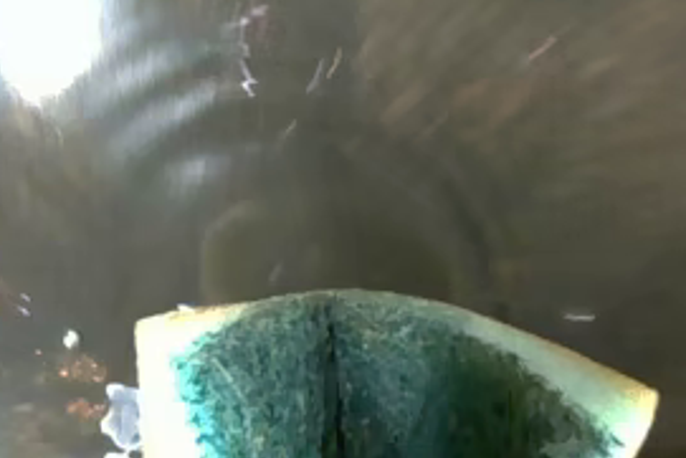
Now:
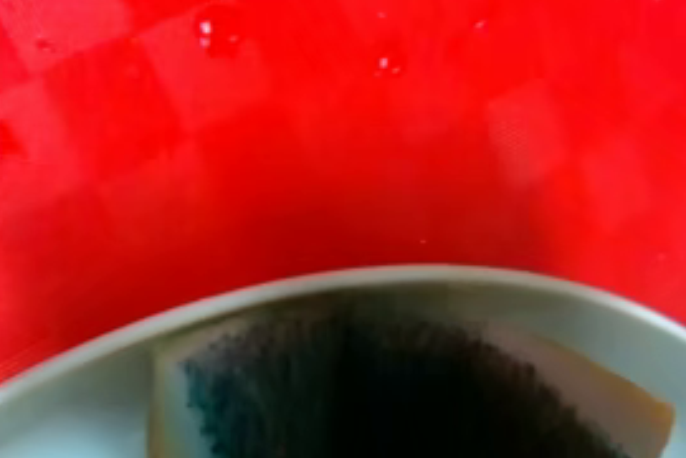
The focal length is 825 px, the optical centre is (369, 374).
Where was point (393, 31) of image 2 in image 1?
out of view
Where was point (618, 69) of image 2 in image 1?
out of view
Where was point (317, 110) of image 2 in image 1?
out of view
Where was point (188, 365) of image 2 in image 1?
moved
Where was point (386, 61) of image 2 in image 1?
out of view
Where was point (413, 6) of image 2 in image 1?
out of view
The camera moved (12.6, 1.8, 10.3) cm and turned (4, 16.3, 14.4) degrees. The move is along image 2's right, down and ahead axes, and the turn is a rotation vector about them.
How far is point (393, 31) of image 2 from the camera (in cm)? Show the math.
Match in image 1: out of view, so can't triangulate
Depth by eye: about 10.5 cm
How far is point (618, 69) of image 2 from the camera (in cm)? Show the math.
Match in image 1: out of view, so can't triangulate
Depth by eye: about 12.1 cm
